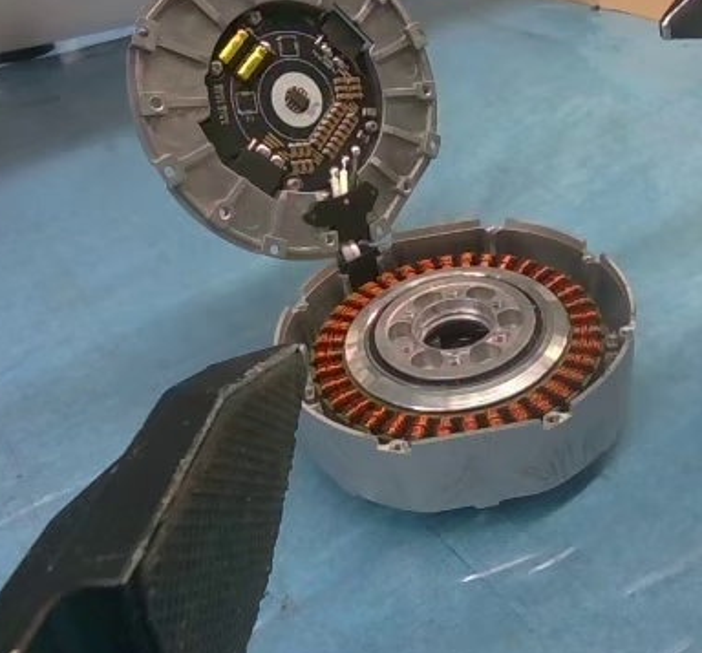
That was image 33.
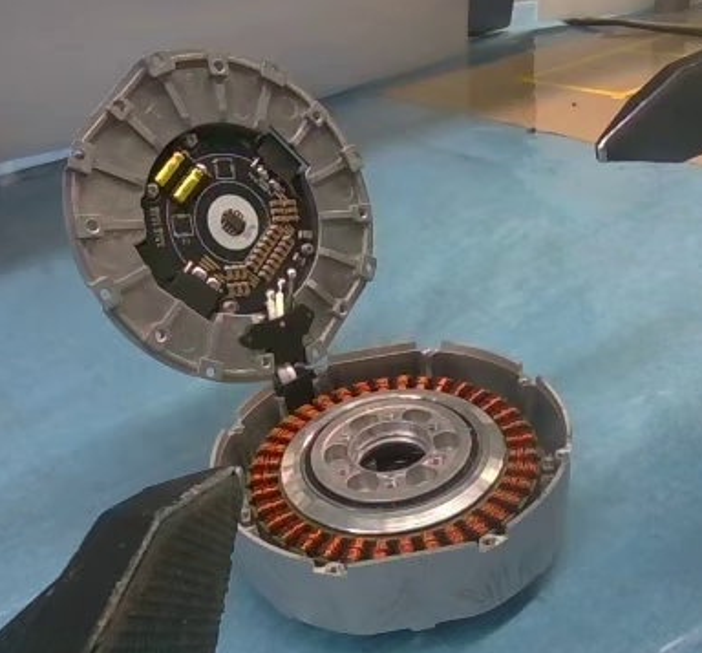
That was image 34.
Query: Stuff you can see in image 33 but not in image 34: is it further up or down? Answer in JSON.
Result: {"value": "down"}
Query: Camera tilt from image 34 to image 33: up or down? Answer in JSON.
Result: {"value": "down"}
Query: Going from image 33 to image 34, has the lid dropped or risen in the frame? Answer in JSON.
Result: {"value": "dropped"}
